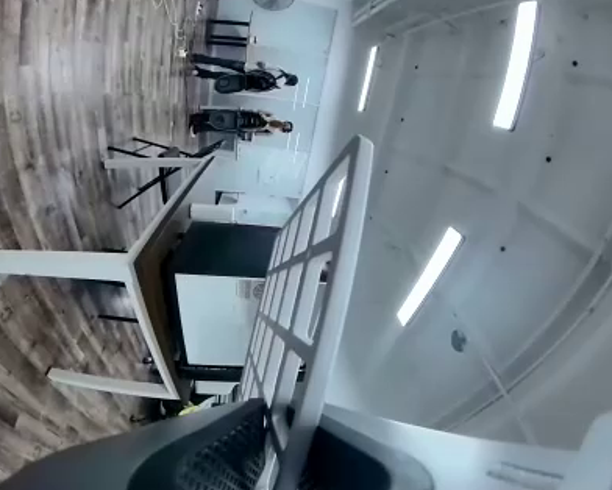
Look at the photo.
(1) What is the direct line distance between the point at <309, 287> and the spot at pixel <428, 225> (metres)?
Solution: Roughly 3.82 metres
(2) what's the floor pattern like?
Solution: It has a wood-grain plank pattern in mixed grey and brown tones.
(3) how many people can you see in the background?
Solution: Two
(4) Estimate the camera's range to the spot at pixel <383, 276>. Measure in metres.
Solution: Roughly 4.18 metres
(5) Can you tell how much farther the camera is from the spot at pixel <439, 95> than from the point at <309, 287> (metres)?
Solution: Roughly 3.12 metres
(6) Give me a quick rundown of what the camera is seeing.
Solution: The view is turned on its side and shows an indoor room with a wood-look floor, a pale wall and a white ceiling with bright light fixtures. A pale grid-like rack fills the middle, next to a table frame with light-coloured legs. Some people stand in the background near the wall.
